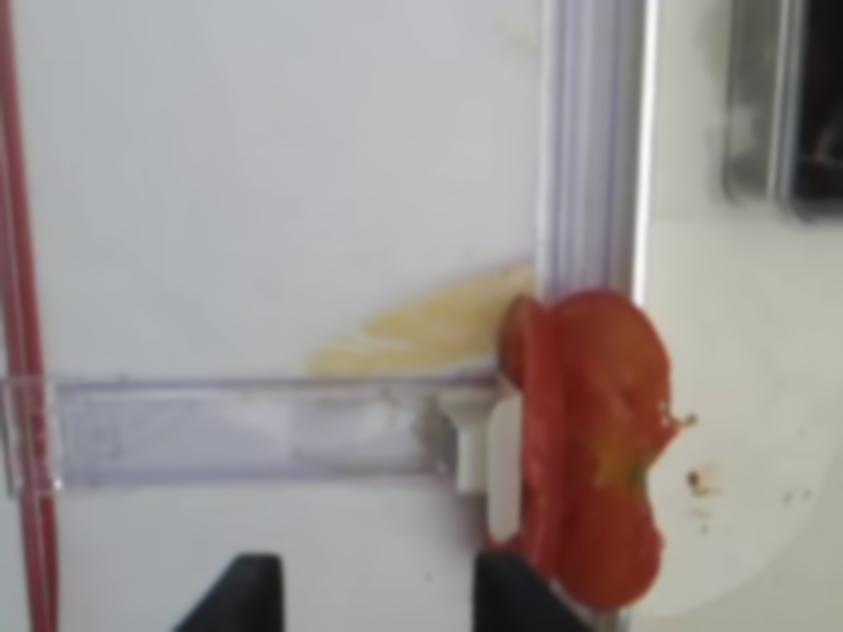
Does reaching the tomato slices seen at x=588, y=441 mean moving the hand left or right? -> Relative to the end effector, the tomato slices seen at x=588, y=441 falls on the right.
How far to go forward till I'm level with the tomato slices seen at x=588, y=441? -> Along where the gripper points, the separation between its tips and the tomato slices seen at x=588, y=441 is 129 mm.
